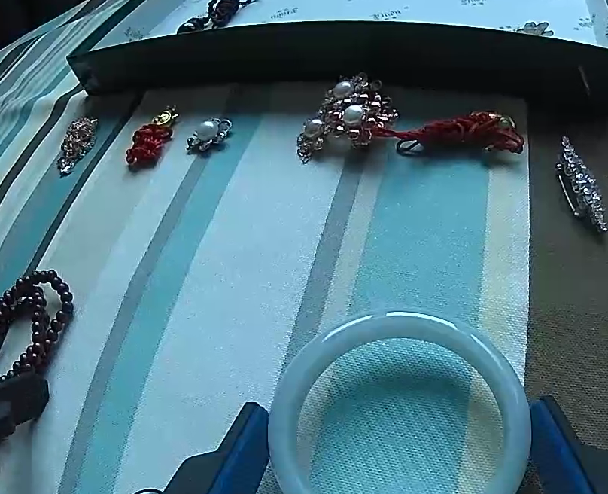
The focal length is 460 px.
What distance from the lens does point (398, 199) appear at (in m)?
0.171

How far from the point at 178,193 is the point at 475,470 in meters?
0.164

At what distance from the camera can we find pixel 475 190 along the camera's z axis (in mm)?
165

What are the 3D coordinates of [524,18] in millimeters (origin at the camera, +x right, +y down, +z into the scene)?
(127, -146, 235)

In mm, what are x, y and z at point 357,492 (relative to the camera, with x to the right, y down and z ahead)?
(13, 68, 114)

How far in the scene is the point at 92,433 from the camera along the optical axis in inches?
5.71

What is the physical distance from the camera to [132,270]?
184mm

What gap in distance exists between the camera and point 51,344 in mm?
168

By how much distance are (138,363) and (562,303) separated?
0.486 ft

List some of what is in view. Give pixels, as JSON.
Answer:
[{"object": "pale white bangle", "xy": [399, 437]}]

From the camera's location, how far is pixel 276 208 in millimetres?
183

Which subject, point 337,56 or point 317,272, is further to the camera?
point 337,56

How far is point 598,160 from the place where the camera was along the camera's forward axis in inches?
6.28

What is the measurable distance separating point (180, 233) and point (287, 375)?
92 millimetres

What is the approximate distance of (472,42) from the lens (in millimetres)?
176

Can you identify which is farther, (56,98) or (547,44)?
(56,98)

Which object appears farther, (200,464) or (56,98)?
(56,98)

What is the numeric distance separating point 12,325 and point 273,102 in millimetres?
168
